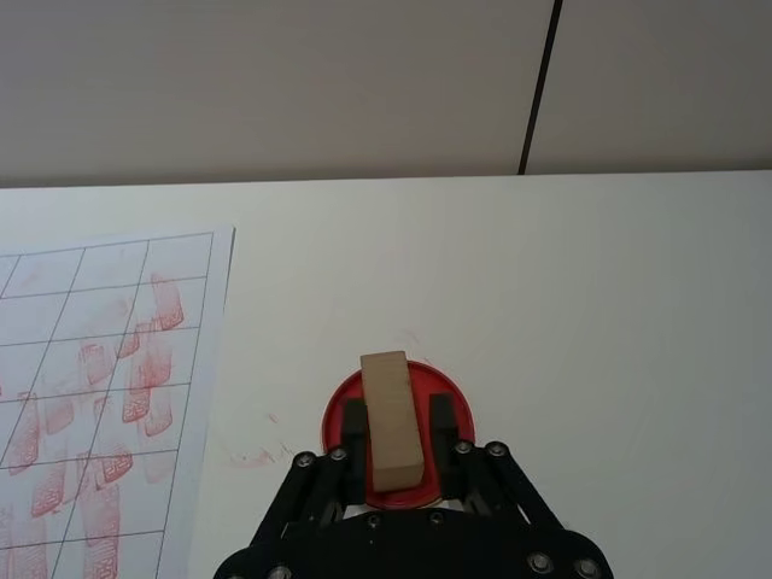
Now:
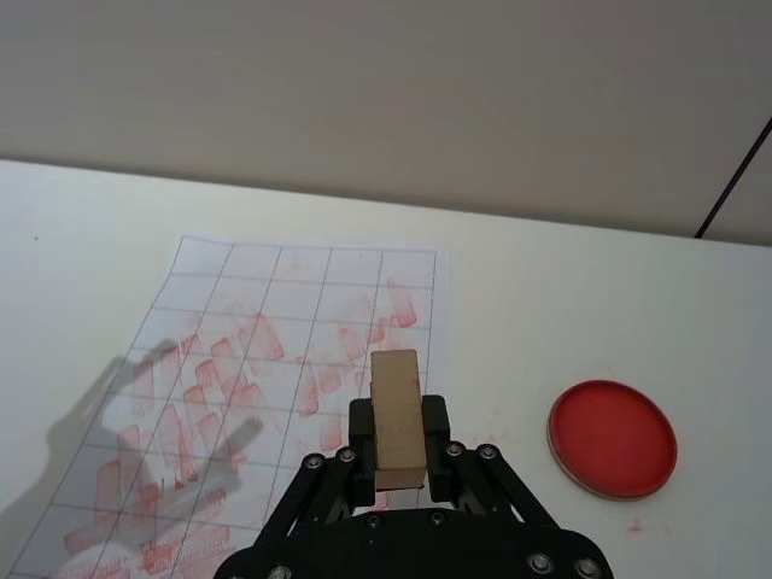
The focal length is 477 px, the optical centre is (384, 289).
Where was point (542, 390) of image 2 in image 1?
[333, 379]
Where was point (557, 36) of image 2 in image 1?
out of view
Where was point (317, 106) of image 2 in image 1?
[19, 68]
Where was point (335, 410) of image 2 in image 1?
[60, 456]
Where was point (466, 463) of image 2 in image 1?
on the gripper
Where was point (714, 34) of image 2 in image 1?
out of view
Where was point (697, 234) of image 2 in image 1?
[516, 171]
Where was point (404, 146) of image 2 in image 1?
[152, 109]
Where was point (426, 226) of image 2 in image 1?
[205, 204]
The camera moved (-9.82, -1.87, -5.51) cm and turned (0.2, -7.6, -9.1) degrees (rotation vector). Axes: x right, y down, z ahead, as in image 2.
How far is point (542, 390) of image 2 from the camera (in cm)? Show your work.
In image 1: (333, 379)
Lens distortion: small
Without the rotation = (333, 379) rotated by (-0.2, 7.6, 9.1) degrees = (383, 376)
Disparity in x = 383 - 542 = -159 px
Pixels from centre = 383 - 384 = -1 px
Depth = (focal length * move right - pixels from centre * move ahead) / disparity = (477 * (-9.82) - (-1) * (-5.51)) / (-159) = (-4684.14 - 5.51) / (-159) = -4689.65 / (-159) = 29.5 cm
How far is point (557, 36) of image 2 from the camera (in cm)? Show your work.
In image 1: out of view, so can't triangulate
Depth ~ 27.2 cm
